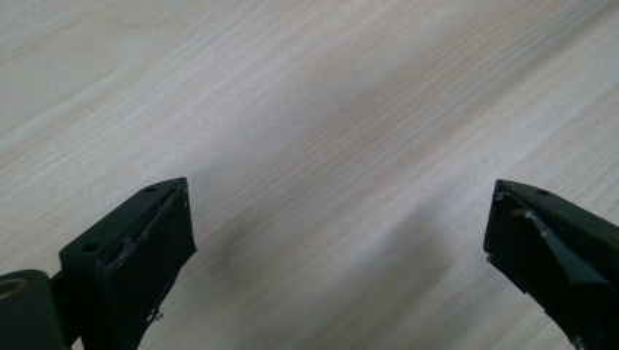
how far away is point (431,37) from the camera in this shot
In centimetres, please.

13.1 centimetres

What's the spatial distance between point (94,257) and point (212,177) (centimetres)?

6.1 centimetres

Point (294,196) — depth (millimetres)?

115 millimetres

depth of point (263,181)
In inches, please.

4.6 inches

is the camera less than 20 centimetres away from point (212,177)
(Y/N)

Y

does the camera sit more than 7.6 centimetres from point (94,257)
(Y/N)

N

